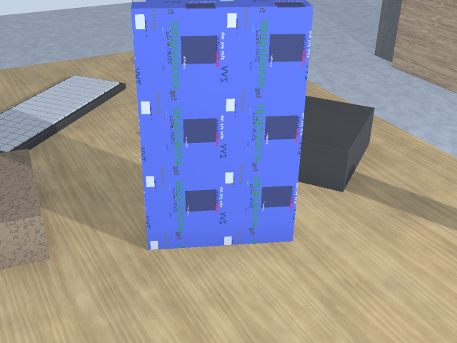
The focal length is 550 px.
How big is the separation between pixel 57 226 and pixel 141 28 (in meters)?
0.312

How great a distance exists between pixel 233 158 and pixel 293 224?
12.6 centimetres

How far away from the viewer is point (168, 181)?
2.112 feet

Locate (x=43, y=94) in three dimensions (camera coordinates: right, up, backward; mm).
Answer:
(-365, 152, -1090)

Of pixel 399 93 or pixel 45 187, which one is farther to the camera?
pixel 399 93

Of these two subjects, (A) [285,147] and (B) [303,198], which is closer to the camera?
(A) [285,147]

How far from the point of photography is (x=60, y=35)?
429.3cm

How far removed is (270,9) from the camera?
559 mm

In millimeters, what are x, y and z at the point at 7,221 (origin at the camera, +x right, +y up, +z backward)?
(-252, -57, -628)

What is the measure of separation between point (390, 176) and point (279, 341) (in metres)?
0.398

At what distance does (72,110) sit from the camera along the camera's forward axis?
3.360ft

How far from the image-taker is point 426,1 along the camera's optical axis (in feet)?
11.044

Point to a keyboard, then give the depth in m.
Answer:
(53, 111), 1.020 m

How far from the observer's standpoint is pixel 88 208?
769mm

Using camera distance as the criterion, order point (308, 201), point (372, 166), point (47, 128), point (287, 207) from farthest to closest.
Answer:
point (47, 128), point (372, 166), point (308, 201), point (287, 207)

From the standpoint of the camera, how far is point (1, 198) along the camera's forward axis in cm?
67.1

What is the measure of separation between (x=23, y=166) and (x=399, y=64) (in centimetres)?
333.8

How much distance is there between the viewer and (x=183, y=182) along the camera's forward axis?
2.121 ft
